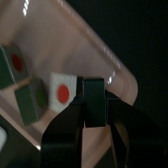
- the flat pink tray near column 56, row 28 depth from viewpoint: 7.2 in
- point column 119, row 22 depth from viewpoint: 7.1 in
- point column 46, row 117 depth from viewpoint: 7.9 in
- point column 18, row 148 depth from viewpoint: 8.2 in
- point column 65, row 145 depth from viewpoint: 2.8 in
